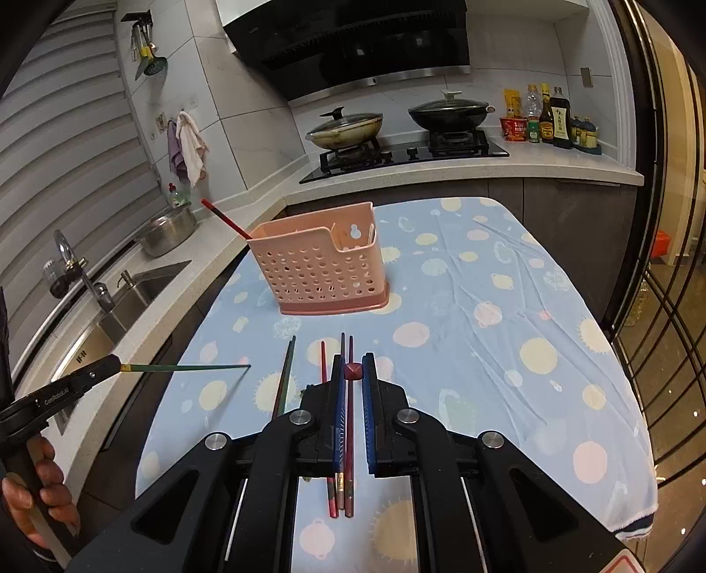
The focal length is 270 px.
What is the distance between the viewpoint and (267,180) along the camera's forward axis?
1002mm

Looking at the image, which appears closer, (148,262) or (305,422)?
(305,422)

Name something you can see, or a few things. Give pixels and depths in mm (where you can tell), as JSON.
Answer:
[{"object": "pink perforated utensil holder", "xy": [320, 269], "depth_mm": 379}, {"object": "green chopstick", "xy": [185, 367]}, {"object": "dark red chopstick", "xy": [353, 370]}]

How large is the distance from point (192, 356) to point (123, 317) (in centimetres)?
56.3

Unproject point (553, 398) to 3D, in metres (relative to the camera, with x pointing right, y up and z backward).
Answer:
(0.218, -0.112, -0.225)

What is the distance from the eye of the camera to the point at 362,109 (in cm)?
111.6

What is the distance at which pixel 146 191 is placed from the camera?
2.884 feet

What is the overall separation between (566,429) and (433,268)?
32.9cm

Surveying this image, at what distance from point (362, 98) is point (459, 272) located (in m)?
1.135

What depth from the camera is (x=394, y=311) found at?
39.7 cm

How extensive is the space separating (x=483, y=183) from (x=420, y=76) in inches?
26.69

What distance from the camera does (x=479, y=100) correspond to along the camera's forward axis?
36.92 inches

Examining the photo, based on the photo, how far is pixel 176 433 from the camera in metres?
0.303

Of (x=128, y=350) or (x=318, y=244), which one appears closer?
(x=318, y=244)

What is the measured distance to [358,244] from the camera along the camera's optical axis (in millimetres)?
414

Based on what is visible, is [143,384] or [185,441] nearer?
[185,441]

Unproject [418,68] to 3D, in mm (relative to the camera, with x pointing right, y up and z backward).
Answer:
(277, 1000, -862)

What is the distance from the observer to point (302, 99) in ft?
3.534
